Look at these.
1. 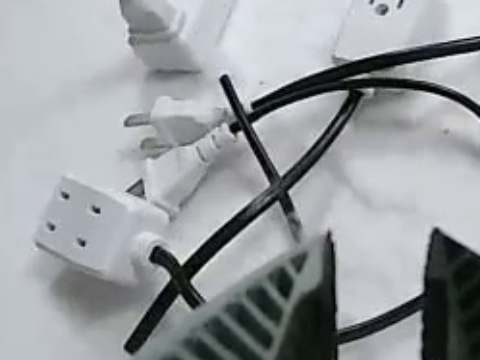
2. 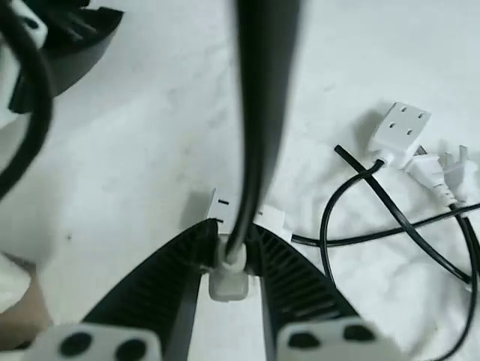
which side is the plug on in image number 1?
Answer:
left
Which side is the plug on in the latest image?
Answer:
right
